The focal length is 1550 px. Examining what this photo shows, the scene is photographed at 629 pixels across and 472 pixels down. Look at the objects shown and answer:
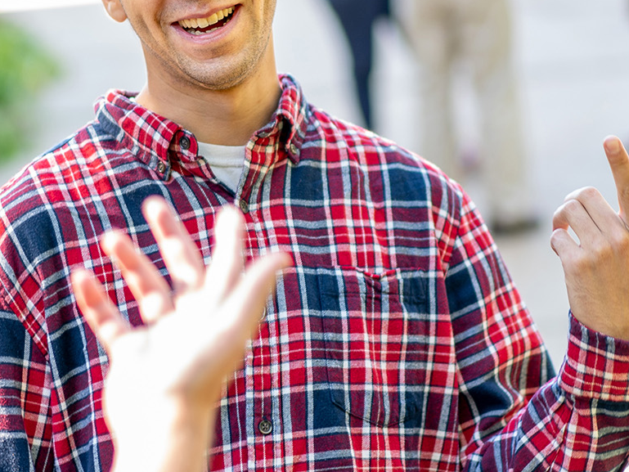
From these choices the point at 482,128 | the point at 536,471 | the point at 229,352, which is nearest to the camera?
the point at 229,352

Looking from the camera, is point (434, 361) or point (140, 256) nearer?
point (140, 256)

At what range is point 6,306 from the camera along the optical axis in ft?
6.30

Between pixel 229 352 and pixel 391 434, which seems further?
pixel 391 434

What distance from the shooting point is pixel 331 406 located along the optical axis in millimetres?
1959

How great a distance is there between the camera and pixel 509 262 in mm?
7054

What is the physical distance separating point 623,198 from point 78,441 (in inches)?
28.8

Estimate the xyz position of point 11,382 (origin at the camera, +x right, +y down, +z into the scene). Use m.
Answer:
(-0.37, 0.18, 1.89)

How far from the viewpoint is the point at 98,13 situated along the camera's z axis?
1461 cm

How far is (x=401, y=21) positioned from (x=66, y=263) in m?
6.31

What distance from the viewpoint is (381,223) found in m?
2.07

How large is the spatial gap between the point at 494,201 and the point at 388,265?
5456 millimetres

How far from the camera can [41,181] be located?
201 cm

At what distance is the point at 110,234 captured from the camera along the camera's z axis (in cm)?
133

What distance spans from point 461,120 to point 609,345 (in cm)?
796

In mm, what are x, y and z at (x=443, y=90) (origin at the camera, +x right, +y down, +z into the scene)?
(625, -709, 7586)

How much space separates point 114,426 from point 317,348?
703 mm

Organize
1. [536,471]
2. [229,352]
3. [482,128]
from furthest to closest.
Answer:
1. [482,128]
2. [536,471]
3. [229,352]

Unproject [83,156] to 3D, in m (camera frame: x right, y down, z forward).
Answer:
(-0.31, -0.11, 2.06)

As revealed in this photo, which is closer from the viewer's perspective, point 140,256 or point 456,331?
point 140,256

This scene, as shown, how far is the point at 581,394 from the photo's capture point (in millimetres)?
1917

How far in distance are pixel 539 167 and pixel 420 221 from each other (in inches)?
260

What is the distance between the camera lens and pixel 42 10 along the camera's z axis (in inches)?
589
